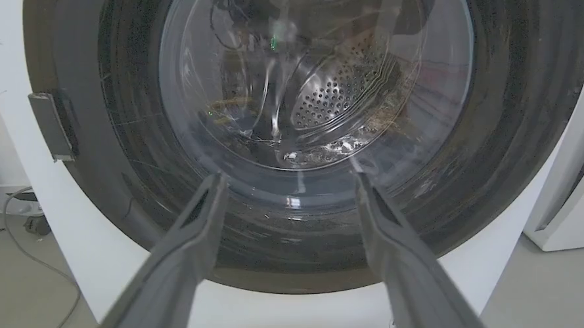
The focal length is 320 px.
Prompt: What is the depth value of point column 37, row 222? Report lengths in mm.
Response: 838

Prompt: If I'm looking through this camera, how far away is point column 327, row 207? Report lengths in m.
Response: 0.40

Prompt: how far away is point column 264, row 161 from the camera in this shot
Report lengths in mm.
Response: 385

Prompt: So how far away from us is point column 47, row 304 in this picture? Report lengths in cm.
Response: 67

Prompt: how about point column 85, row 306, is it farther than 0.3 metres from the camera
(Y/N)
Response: Y.

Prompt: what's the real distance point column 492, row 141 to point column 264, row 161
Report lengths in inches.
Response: 10

